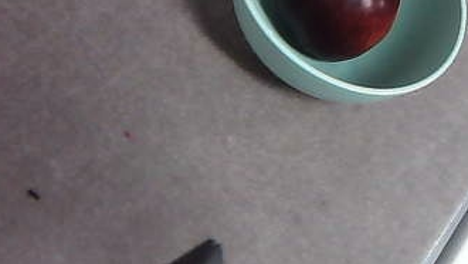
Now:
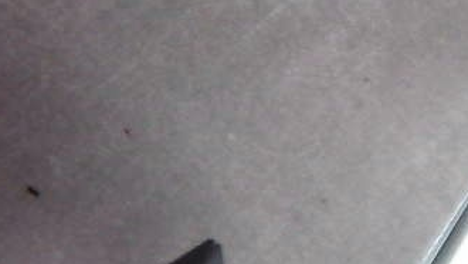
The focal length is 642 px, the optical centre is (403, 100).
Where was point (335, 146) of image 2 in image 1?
[335, 148]
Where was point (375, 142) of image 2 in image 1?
[374, 144]
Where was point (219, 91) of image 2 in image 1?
[218, 94]
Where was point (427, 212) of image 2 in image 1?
[427, 214]
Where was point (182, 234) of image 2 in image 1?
[182, 237]
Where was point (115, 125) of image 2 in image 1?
[115, 128]
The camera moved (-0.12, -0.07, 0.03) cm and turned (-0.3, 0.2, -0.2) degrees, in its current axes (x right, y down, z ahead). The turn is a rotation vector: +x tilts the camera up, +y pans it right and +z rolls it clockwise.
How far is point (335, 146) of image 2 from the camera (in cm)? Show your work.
In image 1: (335, 148)
Lens distortion: small
With the camera's turn undone = (335, 148) rotated by (0.3, -0.2, 0.2) degrees = (333, 144)
Shift in x = 333 − 335 = -2 px, too small to triangulate
Estimated depth ≈ 33.0 cm
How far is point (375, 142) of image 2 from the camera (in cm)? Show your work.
In image 1: (374, 144)
Lens distortion: small
With the camera's turn undone = (374, 144) rotated by (0.3, -0.2, 0.2) degrees = (372, 141)
Shift in x = 372 − 375 = -3 px, too small to triangulate
Estimated depth ≈ 34.2 cm
